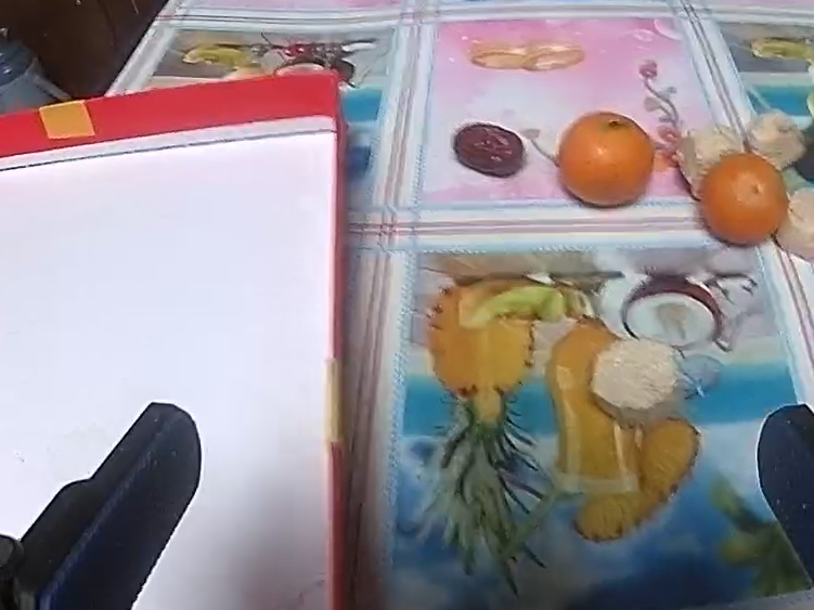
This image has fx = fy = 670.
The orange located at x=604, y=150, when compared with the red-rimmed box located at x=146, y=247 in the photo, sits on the right.
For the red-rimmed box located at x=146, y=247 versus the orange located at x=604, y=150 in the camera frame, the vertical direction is down.
